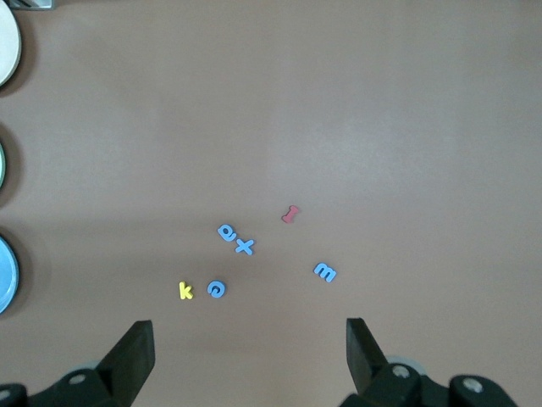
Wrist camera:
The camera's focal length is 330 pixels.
Estimate the camera's range to the surface at (457,159). I need it in inches.
23.0 inches.
Estimate the camera's range to the surface at (209,322). I need it in inches.
24.8 inches.
Estimate the camera's range to the surface at (493,182). I need it in inches.
22.9 inches.
Estimate the camera's range to the surface at (233,230). I need it in inches.
24.2 inches.
Estimate the camera's range to the surface at (139,23). I need it in inches.
23.7 inches.
Estimate the camera's range to the surface at (461,16). I need it in inches.
22.3 inches.
I need the actual distance from the surface at (457,159) to the surface at (209,322), not the on-screen one. I need it in inches.
21.6 inches.
Determine the distance from the surface at (461,16) to the surface at (233,230). I need it in inches.
21.8 inches.
